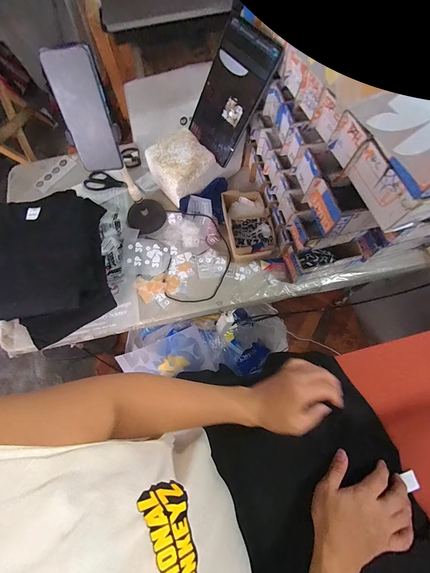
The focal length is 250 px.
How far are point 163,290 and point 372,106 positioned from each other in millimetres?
529

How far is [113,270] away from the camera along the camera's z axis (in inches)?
26.97

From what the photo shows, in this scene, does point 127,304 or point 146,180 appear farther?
point 146,180

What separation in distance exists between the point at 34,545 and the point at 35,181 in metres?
0.945

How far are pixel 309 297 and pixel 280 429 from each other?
112.8cm

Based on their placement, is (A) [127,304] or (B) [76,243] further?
(A) [127,304]

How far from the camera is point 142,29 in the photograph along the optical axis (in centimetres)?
101.2

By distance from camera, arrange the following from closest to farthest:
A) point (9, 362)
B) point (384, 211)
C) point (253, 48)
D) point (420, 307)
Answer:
1. point (384, 211)
2. point (253, 48)
3. point (420, 307)
4. point (9, 362)

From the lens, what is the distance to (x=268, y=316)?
0.880 m

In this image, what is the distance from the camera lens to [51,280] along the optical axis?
559mm

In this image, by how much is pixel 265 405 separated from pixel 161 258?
18.59 inches

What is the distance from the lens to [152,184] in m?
0.785

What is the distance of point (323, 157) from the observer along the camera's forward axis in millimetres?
520

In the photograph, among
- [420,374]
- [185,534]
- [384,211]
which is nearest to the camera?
[185,534]

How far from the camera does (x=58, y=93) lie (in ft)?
1.360

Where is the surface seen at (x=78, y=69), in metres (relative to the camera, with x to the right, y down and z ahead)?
(-0.213, -0.334, 0.407)

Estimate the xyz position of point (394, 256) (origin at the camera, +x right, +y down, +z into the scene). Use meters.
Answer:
(0.482, -0.077, 0.676)

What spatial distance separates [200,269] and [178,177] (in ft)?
0.770

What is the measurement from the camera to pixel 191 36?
3.620ft

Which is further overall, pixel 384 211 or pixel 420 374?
pixel 420 374

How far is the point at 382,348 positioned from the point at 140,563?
49.0 centimetres

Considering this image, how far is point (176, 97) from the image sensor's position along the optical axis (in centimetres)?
93.4

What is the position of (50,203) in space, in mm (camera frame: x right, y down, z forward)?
(-387, -191, 599)
